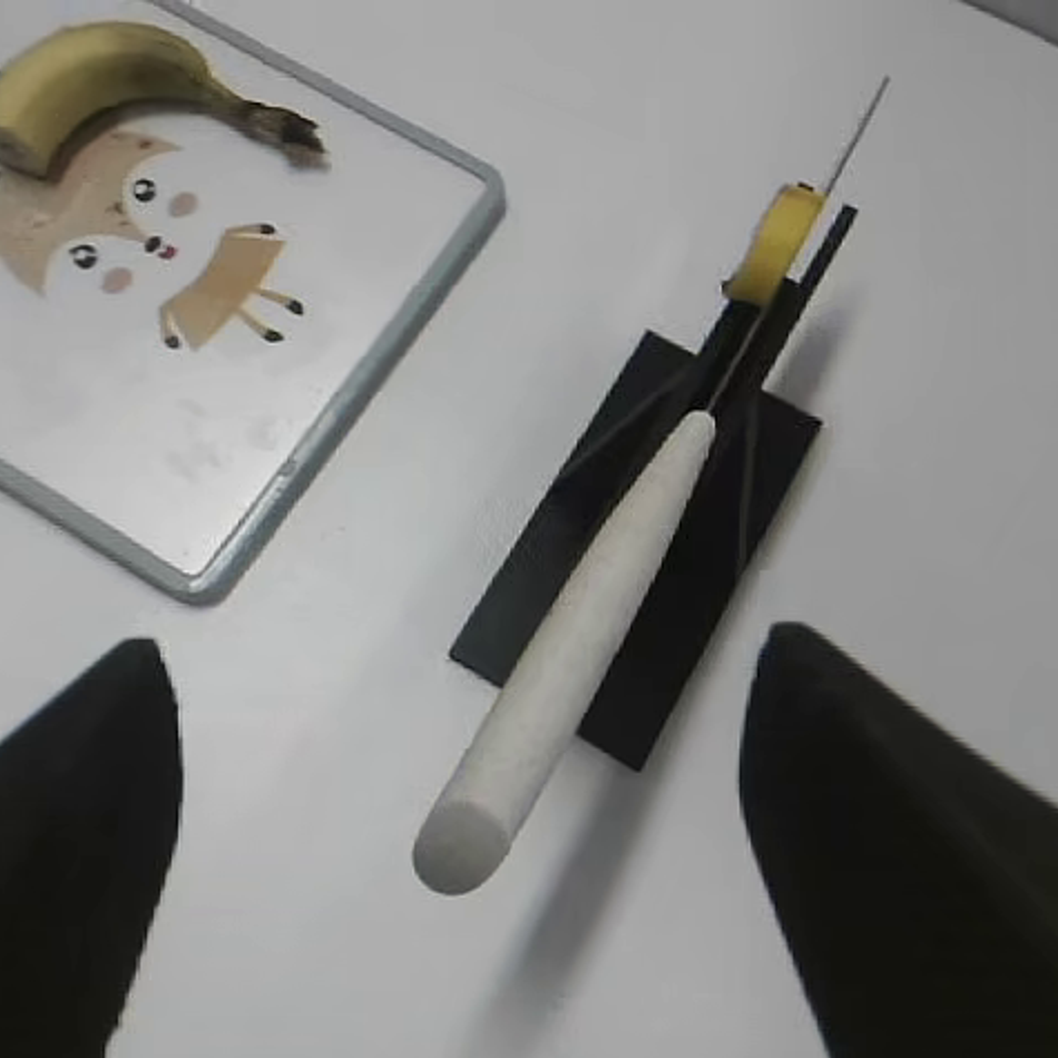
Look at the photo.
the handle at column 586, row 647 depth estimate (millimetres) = 248
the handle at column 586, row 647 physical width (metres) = 0.02
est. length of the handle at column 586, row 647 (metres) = 0.13
